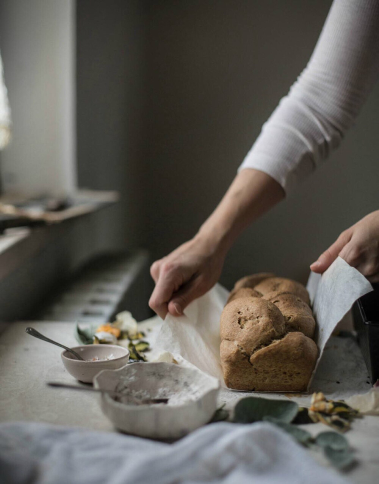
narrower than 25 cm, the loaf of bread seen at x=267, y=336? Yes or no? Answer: yes
